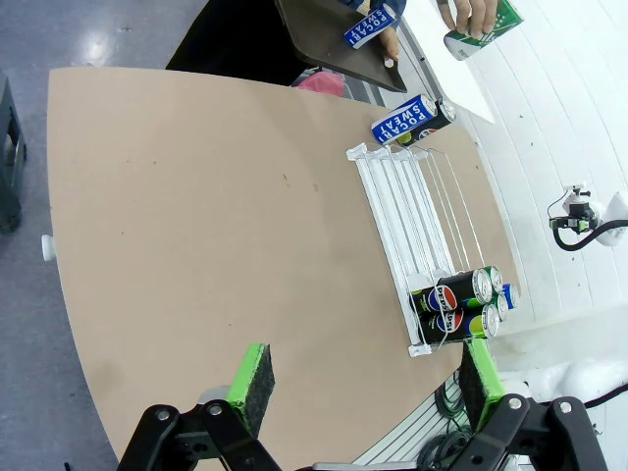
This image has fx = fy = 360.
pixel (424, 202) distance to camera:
29 inches
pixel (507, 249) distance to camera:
41 inches
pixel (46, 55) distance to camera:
41 inches
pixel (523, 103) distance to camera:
65 inches
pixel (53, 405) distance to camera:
32 inches
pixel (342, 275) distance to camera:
21 inches
